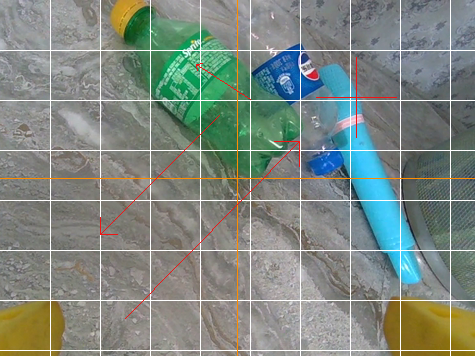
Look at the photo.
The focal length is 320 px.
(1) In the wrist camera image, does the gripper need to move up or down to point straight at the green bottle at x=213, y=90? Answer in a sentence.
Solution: As shown by the wrist cam, the gripper reaches the green bottle at x=213, y=90 in aim by moving up.
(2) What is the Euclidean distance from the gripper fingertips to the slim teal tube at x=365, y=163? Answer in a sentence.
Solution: The slim teal tube at x=365, y=163 is located 27.8 cm from the end effector's fingertips.
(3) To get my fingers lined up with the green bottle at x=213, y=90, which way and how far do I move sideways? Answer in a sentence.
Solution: The sideways correction needed to align the end effector with the green bottle at x=213, y=90 is 0.5 cm left.
